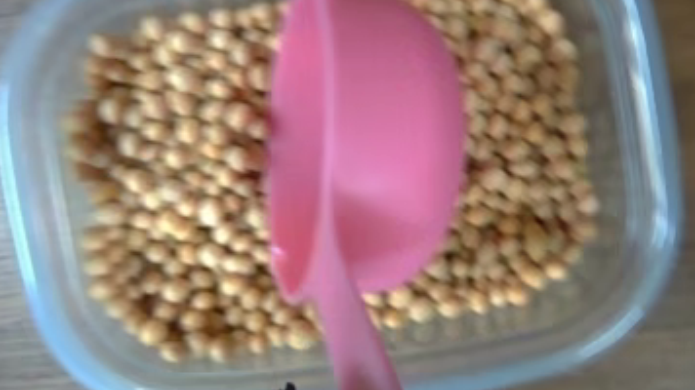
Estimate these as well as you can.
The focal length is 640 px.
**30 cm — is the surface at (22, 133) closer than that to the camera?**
yes

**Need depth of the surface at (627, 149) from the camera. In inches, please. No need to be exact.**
6 in

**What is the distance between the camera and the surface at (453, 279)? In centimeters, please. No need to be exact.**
18 cm

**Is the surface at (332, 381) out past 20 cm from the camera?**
no

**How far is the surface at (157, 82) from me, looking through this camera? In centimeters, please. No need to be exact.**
18 cm

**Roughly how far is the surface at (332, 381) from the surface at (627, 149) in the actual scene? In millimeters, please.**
91 mm

